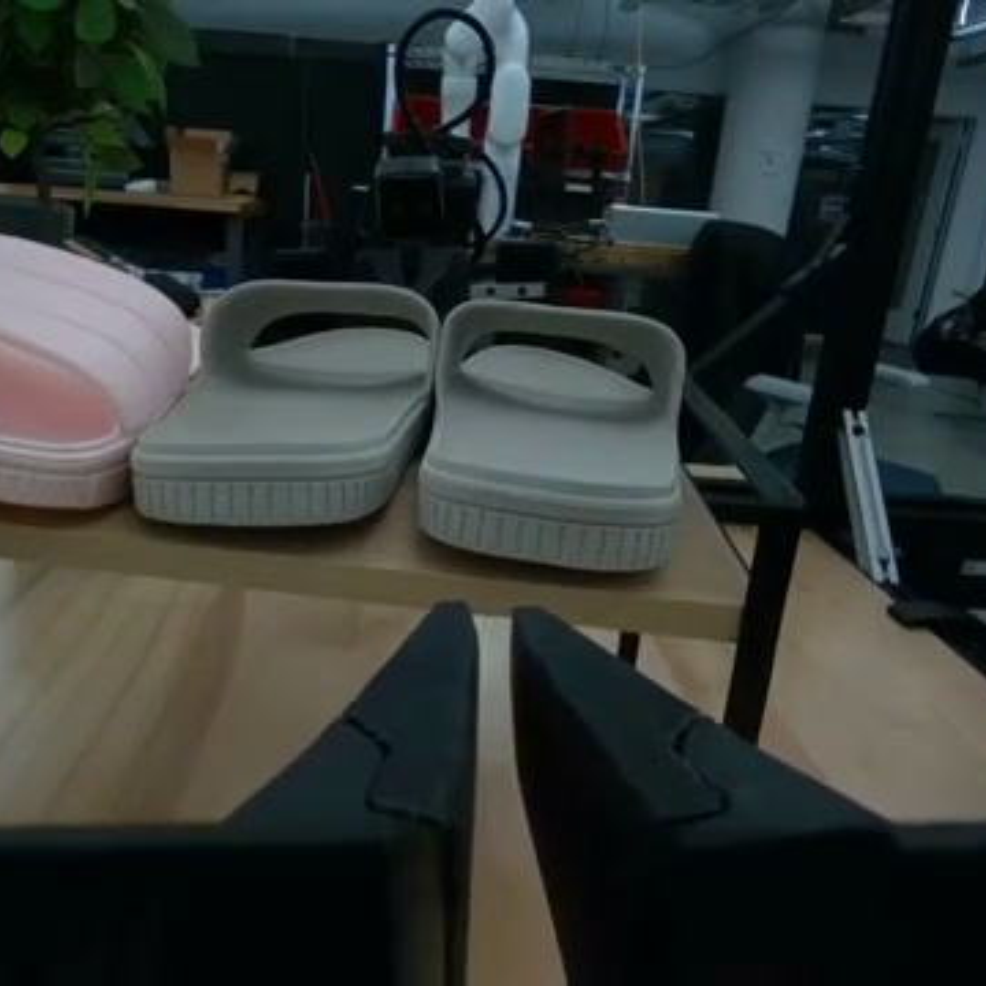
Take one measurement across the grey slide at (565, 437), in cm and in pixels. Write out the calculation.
Actual size ~ 8.2 cm
Opposite edges: (436, 424), (678, 449)
Apparent size = sqrt((678 - 436)**2 + (449 - 424)**2) = 243 px
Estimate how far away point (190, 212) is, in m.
4.86
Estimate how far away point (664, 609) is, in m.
0.25
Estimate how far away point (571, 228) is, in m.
2.63
